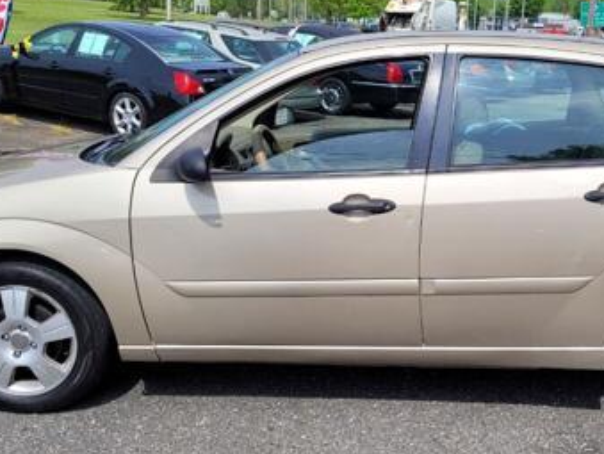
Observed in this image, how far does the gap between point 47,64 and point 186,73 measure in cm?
262

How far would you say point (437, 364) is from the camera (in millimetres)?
3620

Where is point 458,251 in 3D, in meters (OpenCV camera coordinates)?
(0.64, 0.10, 3.42)

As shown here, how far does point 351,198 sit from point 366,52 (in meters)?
0.67

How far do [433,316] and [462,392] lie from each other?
2.18 ft

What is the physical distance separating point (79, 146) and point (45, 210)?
0.85 meters

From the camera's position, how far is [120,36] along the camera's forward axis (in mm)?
11760

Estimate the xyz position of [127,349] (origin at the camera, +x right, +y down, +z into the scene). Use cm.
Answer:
(-76, 54, 378)

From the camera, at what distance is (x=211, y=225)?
3.57 m

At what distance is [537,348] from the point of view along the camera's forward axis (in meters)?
3.54

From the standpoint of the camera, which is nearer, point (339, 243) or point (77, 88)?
point (339, 243)

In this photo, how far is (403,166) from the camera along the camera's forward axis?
3.50 meters

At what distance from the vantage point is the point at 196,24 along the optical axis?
14.0 m

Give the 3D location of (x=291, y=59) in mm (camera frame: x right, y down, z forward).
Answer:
(-42, -731, 3765)

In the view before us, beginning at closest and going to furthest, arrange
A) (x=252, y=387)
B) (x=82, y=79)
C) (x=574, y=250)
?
(x=574, y=250)
(x=252, y=387)
(x=82, y=79)

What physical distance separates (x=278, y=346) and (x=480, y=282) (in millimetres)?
909

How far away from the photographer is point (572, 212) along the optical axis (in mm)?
3347

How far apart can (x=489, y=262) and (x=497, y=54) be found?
908 mm

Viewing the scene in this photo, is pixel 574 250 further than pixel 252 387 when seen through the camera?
No

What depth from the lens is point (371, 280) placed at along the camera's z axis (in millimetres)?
3500

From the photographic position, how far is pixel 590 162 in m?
3.41

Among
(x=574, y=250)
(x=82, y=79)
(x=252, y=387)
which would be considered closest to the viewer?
(x=574, y=250)

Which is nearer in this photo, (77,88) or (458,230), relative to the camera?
(458,230)
